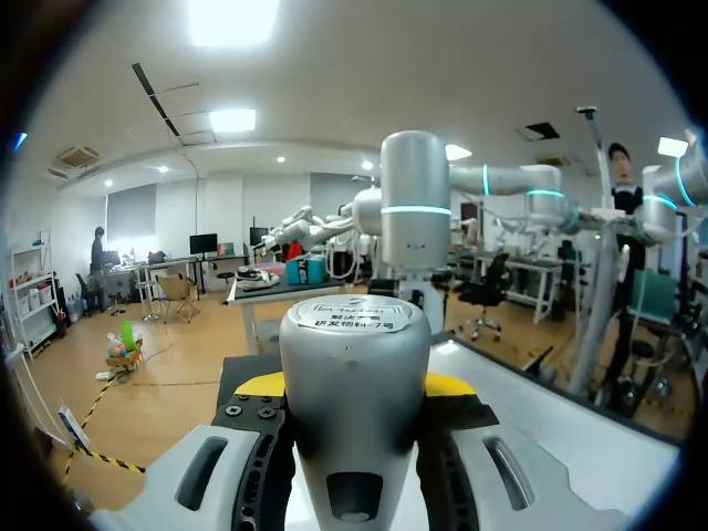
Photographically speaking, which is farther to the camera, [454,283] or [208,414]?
[454,283]

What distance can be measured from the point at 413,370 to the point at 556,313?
3.991m

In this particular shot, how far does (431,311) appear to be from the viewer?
1.018 feet

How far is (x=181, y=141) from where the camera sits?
7.476ft

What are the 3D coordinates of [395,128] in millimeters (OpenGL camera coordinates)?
(525, 2143, -2958)

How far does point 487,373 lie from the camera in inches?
18.48

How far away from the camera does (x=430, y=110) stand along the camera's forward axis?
229.9 centimetres

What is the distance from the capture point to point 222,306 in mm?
3316

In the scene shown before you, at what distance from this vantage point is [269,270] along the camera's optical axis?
163.0 cm

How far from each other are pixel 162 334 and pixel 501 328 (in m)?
4.240

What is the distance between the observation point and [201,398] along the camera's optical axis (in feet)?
4.109

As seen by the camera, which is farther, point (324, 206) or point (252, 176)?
point (324, 206)

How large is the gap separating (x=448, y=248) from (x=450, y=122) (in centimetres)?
321.7

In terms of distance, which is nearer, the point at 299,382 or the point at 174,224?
the point at 299,382

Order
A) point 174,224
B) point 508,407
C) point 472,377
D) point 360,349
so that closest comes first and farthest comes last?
point 360,349 → point 508,407 → point 472,377 → point 174,224

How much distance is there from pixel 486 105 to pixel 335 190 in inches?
146.94

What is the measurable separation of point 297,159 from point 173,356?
12.485ft

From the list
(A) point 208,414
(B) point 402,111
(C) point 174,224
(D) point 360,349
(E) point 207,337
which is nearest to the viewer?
(D) point 360,349

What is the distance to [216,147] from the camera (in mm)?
2739

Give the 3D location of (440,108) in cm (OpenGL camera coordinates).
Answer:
(99.4, 202.9, -223.1)

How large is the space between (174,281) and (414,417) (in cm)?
344.5

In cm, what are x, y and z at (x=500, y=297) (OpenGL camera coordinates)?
(146.6, -24.1, -212.5)

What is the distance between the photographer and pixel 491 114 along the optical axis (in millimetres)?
2078
